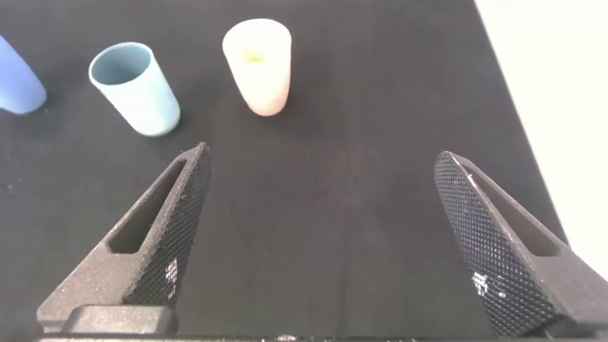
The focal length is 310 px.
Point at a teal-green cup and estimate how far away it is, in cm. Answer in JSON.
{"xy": [135, 85], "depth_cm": 33.7}
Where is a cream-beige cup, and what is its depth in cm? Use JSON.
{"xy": [256, 65], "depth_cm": 33.9}
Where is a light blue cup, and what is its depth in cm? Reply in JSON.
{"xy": [17, 80], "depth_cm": 40.8}
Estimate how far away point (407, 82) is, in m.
0.459
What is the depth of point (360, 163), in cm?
39.5
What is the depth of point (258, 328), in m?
0.308
